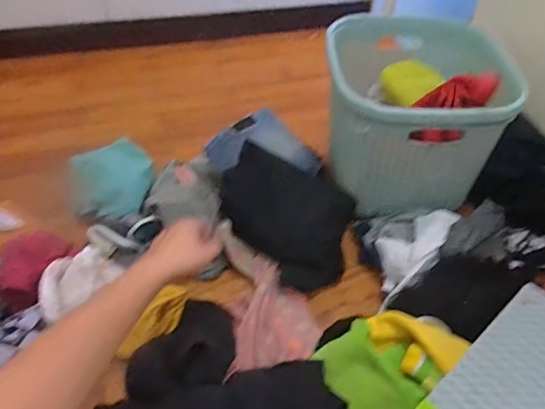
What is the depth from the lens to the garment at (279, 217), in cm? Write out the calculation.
Edge pixels: (228, 168), (339, 279)
Real size across the view ≈ 36.4 cm
Size in pixels = √((339 − 228)² + (279 − 168)²) = 157 px
Focal length ≈ 440 px
Distance = focal length × real size ÷ size in pixels = 440 × 36.4 ÷ 157 = 102.0 cm
